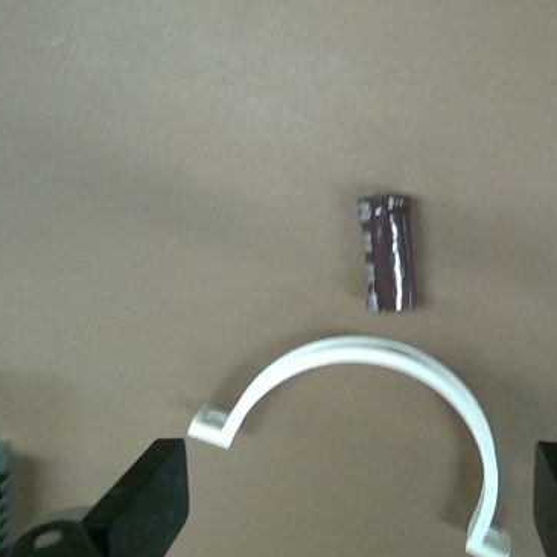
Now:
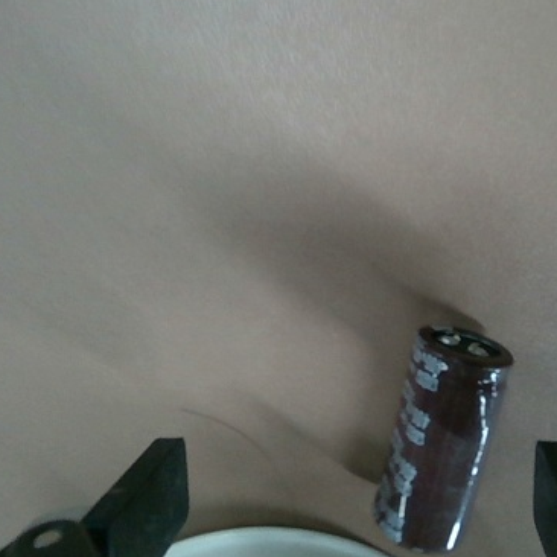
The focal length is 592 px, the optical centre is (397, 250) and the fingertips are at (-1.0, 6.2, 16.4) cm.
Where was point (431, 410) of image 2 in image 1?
[369, 230]
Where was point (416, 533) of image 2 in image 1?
[383, 301]
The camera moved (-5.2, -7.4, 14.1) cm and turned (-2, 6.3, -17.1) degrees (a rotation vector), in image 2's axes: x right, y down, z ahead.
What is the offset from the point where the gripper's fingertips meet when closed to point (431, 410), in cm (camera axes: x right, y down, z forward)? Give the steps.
Match in image 1: (369, 230)
Lens distortion: small
Without the rotation = (369, 230) rotated by (2, -6.3, 17.1) degrees = (314, 192)
Disparity in y = 192 - 410 = -218 px
Pixels from centre = 192 - 250 = -58 px
Depth = (focal length * move down - pixels from centre * move ahead) / disparity = (592 * (-7.4) - (-58) * 14.1) / (-218) = (-4380.8 - (-817.8)) / (-218) = -3563 / (-218) = 16.3 cm
Right of the camera = (x - centre x) * depth / focal length = (431 - 397) * 16.3 / 592 = 0.9 cm
Down from the camera = (y - centre y) * depth / focal length = (410 - 250) * 16.3 / 592 = 4.4 cm
From the fingertips = (right, down, depth) - fingertips = (0.9, 4.4, 16.3) - (-1.0, 6.2, 16.4) = (1.9, -1.8, -0.1) cm
Between the fingers? maybe
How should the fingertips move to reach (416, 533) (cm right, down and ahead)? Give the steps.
Match in image 1: (383, 301)
Lens distortion: small
Without the rotation = (383, 301) rotated by (2, -6.3, 17.1) degrees = (307, 265)
Disparity in y = 265 - 533 = -268 px
Pixels from centre = 265 - 250 = 15 px
Depth = (focal length * move down - pixels from centre * move ahead) / disparity = (592 * (-7.4) - 15 * 14.1) / (-268) = (-4380.8 - 211.5) / (-268) = -4592.3 / (-268) = 17.1 cm
Right of the camera = (x - centre x) * depth / focal length = (416 - 397) * 17.1 / 592 = 0.5 cm
Down from the camera = (y - centre y) * depth / focal length = (533 - 250) * 17.1 / 592 = 8.2 cm
From the fingertips = (right, down, depth) - fingertips = (0.5, 8.2, 17.1) - (-1.0, 6.2, 16.4) = (1.5, 2.0, 0.7) cm
Between the fingers? no
